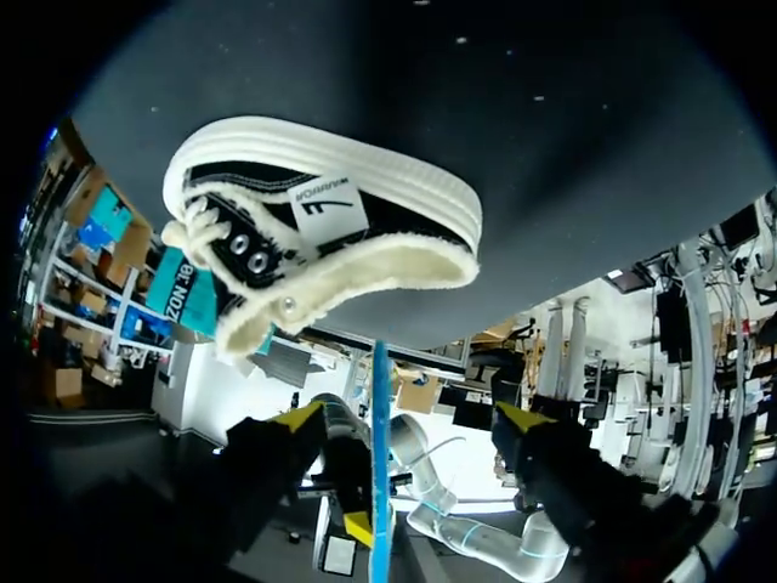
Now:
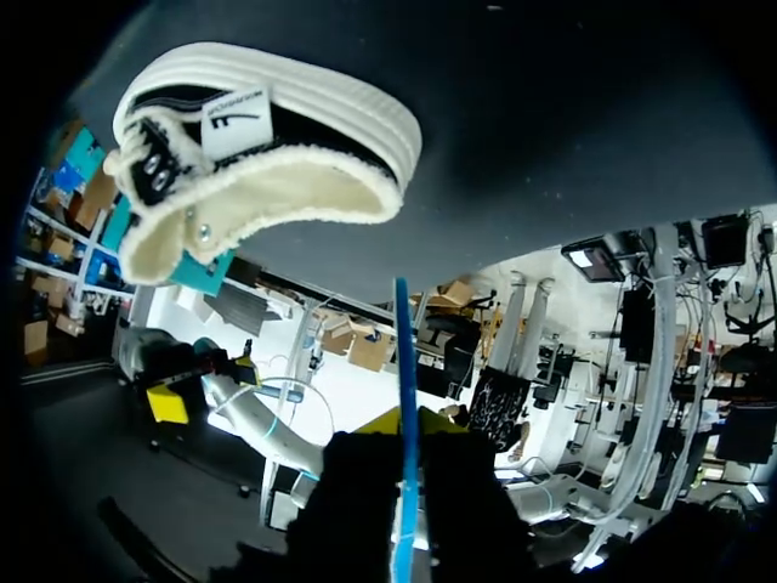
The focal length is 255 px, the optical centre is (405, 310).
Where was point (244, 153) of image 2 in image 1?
[347, 240]
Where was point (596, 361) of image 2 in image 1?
[640, 369]
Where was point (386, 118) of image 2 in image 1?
[457, 199]
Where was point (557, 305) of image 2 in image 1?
[596, 322]
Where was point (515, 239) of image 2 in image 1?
[560, 279]
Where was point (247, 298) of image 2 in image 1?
[288, 352]
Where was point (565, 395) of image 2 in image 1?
[614, 410]
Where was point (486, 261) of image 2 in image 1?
[535, 301]
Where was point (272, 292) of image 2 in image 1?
[317, 345]
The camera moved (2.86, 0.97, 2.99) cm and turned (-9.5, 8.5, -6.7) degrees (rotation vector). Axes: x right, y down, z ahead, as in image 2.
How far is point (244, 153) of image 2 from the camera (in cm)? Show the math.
In image 1: (347, 240)
Lens distortion: too large to triangulate
Estimated depth ~ 7.7 cm
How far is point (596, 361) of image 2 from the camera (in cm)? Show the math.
In image 1: (640, 369)
Lens distortion: too large to triangulate
Estimated depth ~ 310.6 cm
